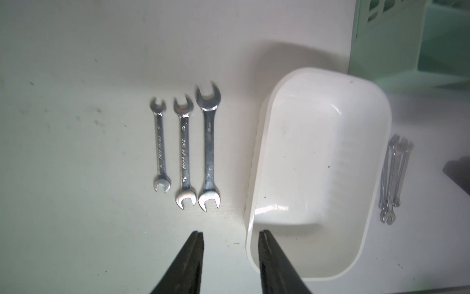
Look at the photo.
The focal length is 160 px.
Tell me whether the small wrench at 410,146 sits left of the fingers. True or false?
False
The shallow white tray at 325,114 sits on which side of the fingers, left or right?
Right
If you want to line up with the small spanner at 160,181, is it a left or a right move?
Left
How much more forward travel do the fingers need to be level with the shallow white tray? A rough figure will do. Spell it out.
Nineteen centimetres
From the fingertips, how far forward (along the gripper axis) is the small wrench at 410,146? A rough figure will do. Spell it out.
Twenty centimetres
